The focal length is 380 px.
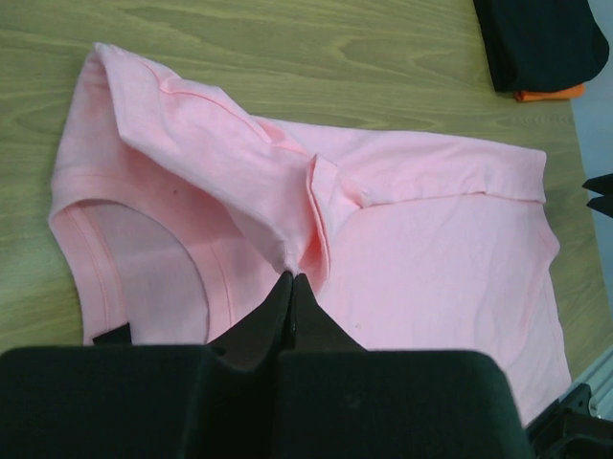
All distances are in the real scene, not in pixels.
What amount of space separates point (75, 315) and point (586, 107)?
0.843 metres

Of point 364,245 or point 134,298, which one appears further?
point 364,245

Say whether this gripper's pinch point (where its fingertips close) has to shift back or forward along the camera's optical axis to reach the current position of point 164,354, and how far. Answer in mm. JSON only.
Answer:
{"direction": "back", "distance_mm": 117}

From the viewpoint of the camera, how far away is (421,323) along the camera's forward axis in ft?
1.248

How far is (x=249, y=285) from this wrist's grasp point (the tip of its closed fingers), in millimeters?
131

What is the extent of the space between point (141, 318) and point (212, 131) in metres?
0.125

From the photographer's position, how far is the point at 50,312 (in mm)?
206

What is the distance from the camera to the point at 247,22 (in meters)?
0.301

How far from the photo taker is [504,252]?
1.591 ft

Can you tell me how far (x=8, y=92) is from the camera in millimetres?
206

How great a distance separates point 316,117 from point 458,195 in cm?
20.8

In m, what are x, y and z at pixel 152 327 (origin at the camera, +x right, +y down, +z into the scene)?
(-0.099, 0.058, 0.235)

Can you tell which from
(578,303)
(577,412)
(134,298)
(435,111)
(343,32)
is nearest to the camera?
(134,298)

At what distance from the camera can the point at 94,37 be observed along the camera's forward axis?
0.767ft

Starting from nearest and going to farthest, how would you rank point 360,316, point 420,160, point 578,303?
point 360,316 → point 420,160 → point 578,303

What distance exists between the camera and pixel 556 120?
63.4 centimetres

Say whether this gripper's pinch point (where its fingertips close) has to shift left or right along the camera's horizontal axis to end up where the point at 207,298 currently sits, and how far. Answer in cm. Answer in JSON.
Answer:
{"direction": "left", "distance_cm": 6.4}

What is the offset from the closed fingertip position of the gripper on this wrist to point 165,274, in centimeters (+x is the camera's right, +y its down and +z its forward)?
(-8.7, 1.0, 9.2)

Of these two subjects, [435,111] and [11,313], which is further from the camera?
[435,111]

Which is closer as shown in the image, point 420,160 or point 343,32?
point 343,32

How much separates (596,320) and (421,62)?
55.3 cm

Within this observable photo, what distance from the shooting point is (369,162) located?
35.6cm

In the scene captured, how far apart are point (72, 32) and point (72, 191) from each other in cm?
10.4

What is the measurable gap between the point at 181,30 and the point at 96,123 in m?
0.100

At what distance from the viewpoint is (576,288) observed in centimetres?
61.1

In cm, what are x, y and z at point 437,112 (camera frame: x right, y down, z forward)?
(15.0, -14.4, 43.8)

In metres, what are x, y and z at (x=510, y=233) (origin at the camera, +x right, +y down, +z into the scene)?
(0.271, -0.001, 0.501)
